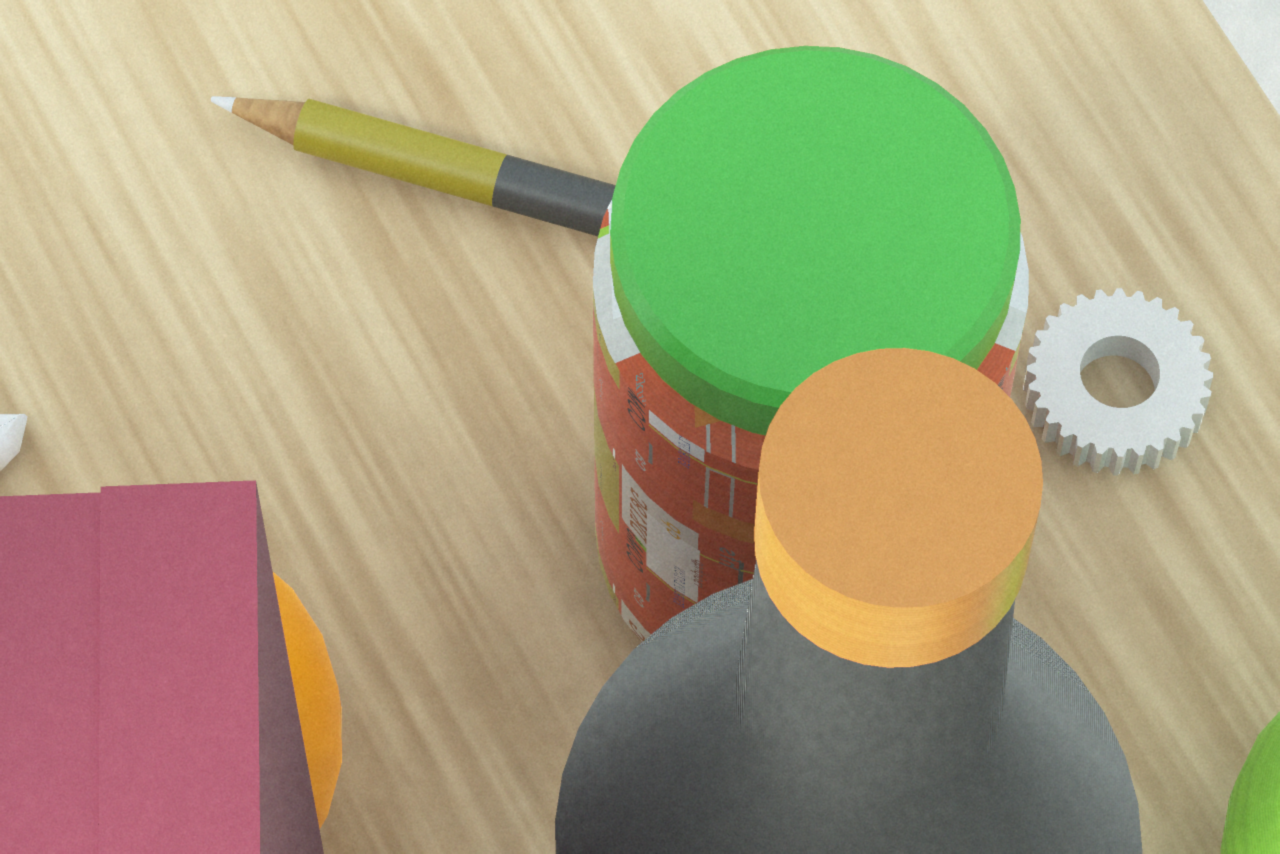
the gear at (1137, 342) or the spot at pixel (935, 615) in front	the spot at pixel (935, 615)
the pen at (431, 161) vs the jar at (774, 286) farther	the pen
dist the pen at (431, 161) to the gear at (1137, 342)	0.133 m
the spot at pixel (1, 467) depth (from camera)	0.791 m
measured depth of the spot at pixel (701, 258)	0.674 m
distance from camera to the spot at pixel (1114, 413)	0.792 m
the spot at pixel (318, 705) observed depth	0.724 m
